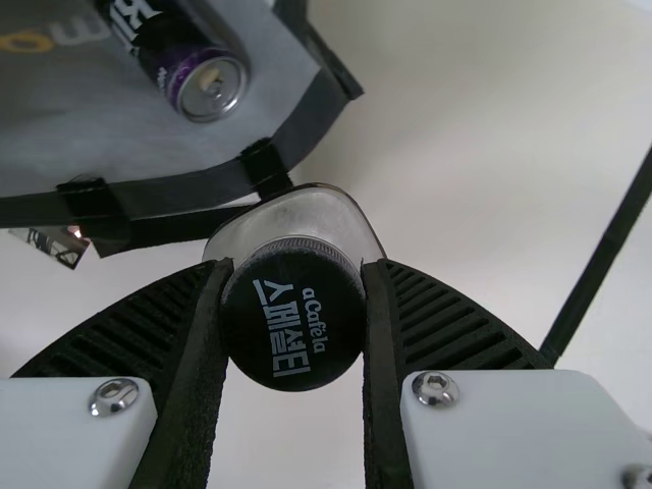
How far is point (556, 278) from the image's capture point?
0.337m

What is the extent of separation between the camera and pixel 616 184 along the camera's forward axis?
1.107 feet

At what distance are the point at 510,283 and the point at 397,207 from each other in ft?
0.379

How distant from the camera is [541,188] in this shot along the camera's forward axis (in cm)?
33.9

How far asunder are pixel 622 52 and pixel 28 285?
0.556 m

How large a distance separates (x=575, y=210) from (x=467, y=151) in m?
0.104

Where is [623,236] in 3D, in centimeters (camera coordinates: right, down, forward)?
(25.2, -0.6, 33.6)

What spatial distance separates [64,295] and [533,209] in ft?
1.355

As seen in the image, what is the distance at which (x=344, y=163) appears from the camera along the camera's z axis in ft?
1.132

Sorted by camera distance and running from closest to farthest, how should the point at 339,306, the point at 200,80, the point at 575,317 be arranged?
the point at 339,306, the point at 200,80, the point at 575,317

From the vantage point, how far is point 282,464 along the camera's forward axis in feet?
1.109

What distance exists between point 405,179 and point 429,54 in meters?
0.112

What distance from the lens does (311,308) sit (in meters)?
0.097

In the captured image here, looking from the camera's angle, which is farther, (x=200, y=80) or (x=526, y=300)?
(x=526, y=300)

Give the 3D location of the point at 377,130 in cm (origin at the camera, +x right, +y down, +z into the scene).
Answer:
(4.4, -9.7, 34.5)

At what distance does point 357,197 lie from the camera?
0.343 m

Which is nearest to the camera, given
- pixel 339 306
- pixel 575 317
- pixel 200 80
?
pixel 339 306

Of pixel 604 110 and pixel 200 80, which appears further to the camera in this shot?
pixel 604 110

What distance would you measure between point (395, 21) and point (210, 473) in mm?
421

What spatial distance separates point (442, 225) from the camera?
0.341 metres

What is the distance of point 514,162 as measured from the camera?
1.117 feet

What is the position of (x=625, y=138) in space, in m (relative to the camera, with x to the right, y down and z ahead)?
(0.255, -0.090, 0.338)

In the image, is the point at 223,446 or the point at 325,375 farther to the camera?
the point at 223,446
